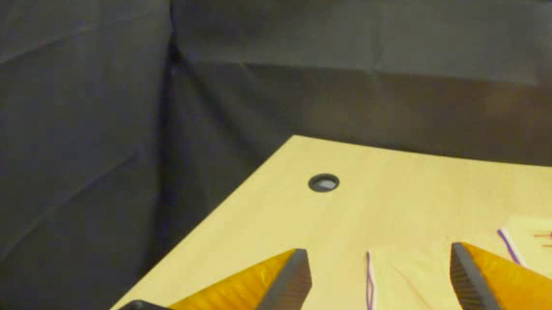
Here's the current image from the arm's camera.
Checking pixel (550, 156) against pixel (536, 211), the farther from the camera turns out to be pixel (550, 156).
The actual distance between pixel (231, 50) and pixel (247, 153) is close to 331 mm.
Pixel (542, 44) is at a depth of 354 mm.
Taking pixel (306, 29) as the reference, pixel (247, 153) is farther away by 297 mm.
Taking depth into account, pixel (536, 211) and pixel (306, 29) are 614 mm apart.
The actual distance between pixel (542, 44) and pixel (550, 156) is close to 270 mm.
